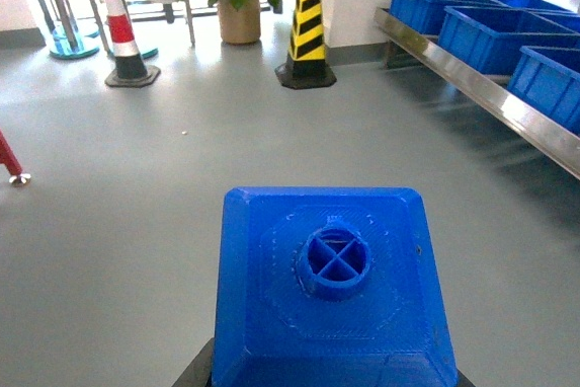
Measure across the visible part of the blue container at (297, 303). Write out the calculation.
Real size: about 4.2 cm
Opposite edges: (218, 303), (441, 303)
Size in pixels = 441 - 218 = 223 px
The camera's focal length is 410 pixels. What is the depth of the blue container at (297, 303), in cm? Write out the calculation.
Depth = focal length * real size / size in pixels = 410 * 4.2 / 223 = 7.7 cm
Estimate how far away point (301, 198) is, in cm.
8.8
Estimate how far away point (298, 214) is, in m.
0.086
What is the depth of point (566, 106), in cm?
139.3
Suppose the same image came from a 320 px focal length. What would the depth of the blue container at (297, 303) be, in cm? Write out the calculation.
Depth = focal length * real size / size in pixels = 320 * 4.2 / 223 = 6.0 cm
